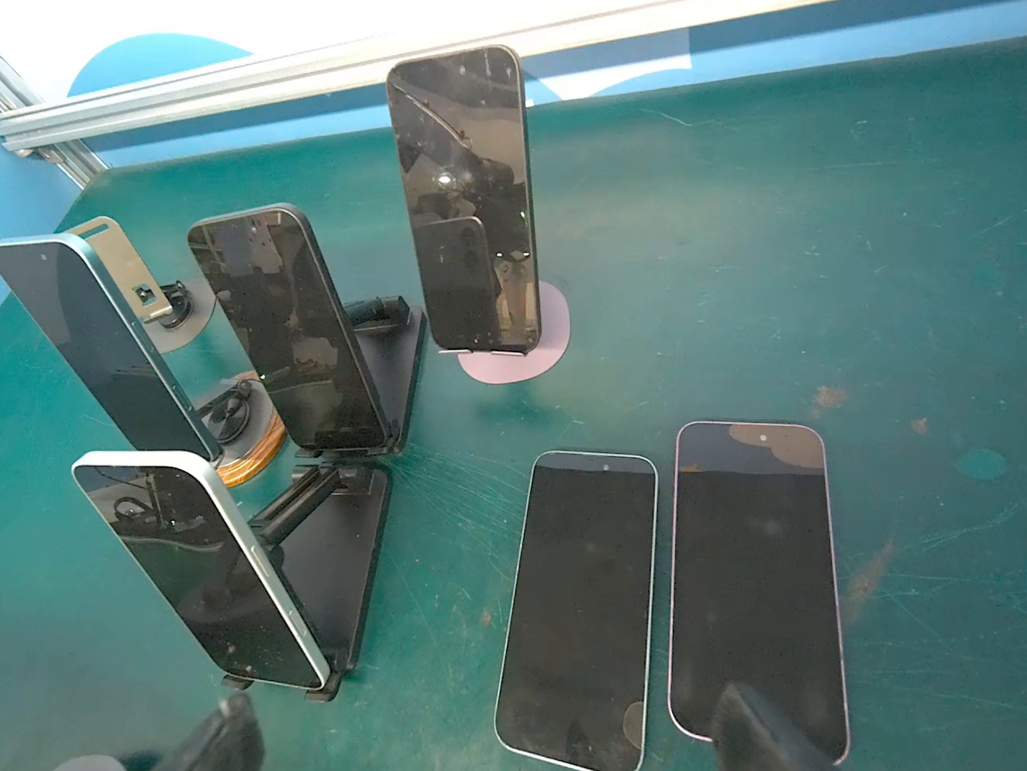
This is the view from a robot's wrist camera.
(1) Slicing the image top to bottom at a point between the pale-edged phone at (573, 682) and the white-edged phone at (160, 498), would the white-edged phone at (160, 498) be in the left or right half?
Solution: Left.
(2) After turning the image a quarter turn clockwise, would the pale-edged phone at (573, 682) sit above or below the white-edged phone at (160, 498)?
Solution: Below.
